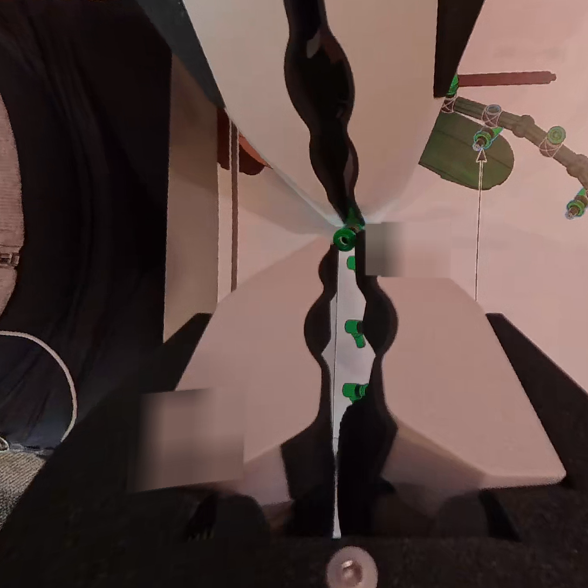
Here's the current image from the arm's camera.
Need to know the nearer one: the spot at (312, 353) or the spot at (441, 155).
The spot at (312, 353).
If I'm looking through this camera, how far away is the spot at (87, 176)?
Around 29.8 cm.
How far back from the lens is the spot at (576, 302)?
Around 14.2 cm.
